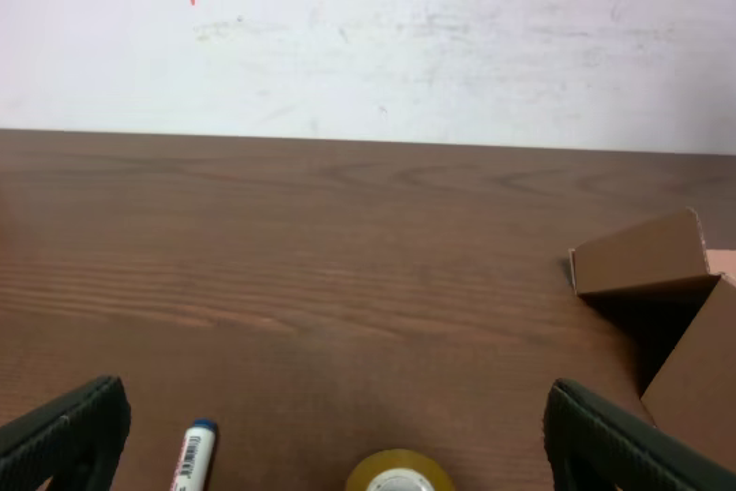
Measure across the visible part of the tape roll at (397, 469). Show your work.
Physical span ~ 4.3 cm
Opposite edges: (353, 469), (442, 469)
Apparent span = 442 - 353 = 89 px
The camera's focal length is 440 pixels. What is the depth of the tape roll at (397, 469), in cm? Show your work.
Depth = focal length * physical span / apparent span = 440 * 4.3 / 89 = 21.3 cm
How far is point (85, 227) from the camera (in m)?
0.422
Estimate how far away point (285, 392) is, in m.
0.272
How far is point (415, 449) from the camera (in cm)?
24.3
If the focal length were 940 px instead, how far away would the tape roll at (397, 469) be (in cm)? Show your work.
Depth = focal length * physical span / apparent span = 940 * 4.3 / 89 = 45.4 cm
